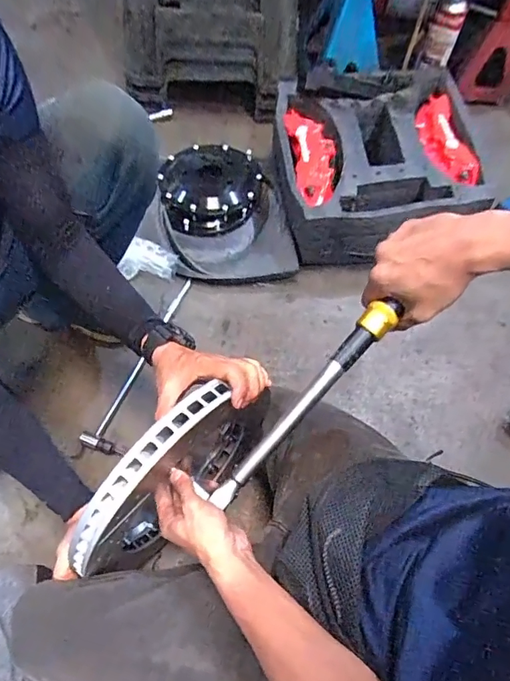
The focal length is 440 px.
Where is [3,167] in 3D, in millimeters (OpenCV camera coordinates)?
(-328, -209, 624)

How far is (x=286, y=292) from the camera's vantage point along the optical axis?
1.080m

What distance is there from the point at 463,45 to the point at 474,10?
7.2cm

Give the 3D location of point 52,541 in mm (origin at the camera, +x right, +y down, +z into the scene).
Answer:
(-359, 354, 698)

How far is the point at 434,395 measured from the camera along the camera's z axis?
0.962m

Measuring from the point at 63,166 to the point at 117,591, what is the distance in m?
0.570

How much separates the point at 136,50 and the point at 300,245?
26.46 inches

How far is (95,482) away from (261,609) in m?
0.518

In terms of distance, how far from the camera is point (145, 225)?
1.091m

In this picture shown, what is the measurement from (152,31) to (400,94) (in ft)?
1.982

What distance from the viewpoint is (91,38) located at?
5.449 feet

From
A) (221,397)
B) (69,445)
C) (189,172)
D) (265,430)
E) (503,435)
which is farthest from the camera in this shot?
(189,172)

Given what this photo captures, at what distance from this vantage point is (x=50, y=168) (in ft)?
2.160

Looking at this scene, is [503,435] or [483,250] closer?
[483,250]

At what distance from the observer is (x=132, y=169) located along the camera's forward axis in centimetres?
71.9

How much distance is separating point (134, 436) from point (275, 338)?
38.0 centimetres

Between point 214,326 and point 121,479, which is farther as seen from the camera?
point 214,326

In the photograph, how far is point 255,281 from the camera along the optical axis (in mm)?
1075

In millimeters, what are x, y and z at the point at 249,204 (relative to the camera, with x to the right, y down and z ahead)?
(-20, -298, 1172)

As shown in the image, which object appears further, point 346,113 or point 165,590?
point 346,113

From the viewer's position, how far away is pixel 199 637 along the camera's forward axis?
0.397 m

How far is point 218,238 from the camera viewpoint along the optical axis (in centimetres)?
115.0

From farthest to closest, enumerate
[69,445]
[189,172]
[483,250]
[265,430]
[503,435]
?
[189,172] → [503,435] → [69,445] → [265,430] → [483,250]
